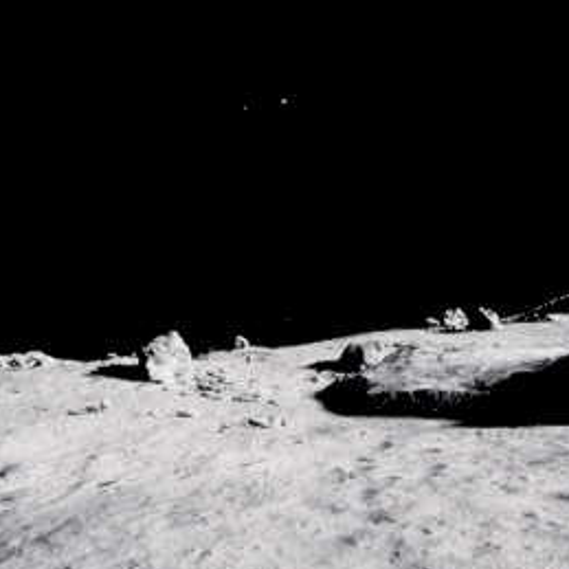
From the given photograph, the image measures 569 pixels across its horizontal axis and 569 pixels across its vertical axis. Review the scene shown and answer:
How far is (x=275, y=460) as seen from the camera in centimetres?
2016

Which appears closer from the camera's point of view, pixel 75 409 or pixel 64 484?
pixel 64 484

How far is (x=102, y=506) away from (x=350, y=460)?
782cm

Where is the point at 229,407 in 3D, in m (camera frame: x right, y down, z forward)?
(-2.81, 6.35, 35.06)

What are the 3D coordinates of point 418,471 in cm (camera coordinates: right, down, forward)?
(306, 442, 1646)

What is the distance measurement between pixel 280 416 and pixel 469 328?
55186 millimetres

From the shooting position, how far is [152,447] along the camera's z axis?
82.0 ft

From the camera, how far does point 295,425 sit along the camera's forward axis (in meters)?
30.8

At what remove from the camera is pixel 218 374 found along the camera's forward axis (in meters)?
42.1

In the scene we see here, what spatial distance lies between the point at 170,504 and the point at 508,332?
206ft

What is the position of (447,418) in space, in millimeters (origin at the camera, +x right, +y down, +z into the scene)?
(7068, 6170, 32108)

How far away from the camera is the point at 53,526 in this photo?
12.5m

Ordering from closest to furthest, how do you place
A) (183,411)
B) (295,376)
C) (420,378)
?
1. (183,411)
2. (420,378)
3. (295,376)

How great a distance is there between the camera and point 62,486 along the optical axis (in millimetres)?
17836

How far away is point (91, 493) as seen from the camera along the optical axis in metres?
16.2

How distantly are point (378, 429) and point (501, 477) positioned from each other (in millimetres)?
14383

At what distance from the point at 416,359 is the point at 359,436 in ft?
49.7

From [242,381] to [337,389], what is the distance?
634 cm

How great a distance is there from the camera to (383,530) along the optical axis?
10.4 metres

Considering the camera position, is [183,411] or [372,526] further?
[183,411]

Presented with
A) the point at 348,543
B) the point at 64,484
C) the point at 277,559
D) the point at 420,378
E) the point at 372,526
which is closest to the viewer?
the point at 277,559

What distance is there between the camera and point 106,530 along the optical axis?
38.7 feet

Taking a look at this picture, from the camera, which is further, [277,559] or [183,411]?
[183,411]
